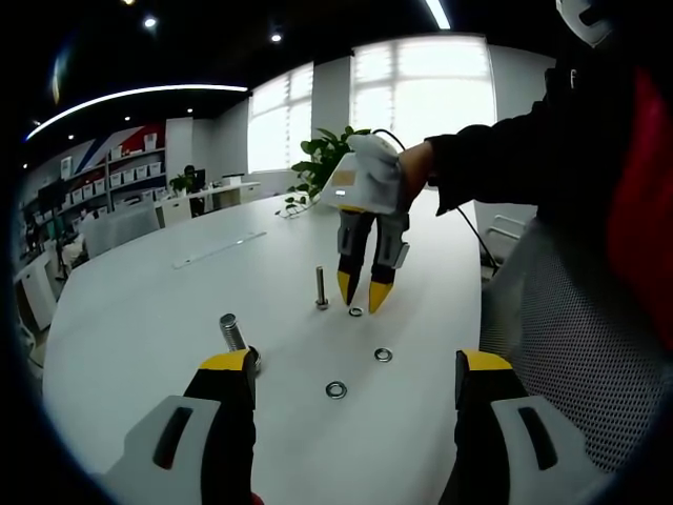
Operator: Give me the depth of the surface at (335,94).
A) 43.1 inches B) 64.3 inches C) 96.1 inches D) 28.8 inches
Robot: C
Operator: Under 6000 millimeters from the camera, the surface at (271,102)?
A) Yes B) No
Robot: A
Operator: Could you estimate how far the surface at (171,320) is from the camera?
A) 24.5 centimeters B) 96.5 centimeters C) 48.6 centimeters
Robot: A
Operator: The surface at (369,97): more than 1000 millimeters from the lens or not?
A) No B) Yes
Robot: B
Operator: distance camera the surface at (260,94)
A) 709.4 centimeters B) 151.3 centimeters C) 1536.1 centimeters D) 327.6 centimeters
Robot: D
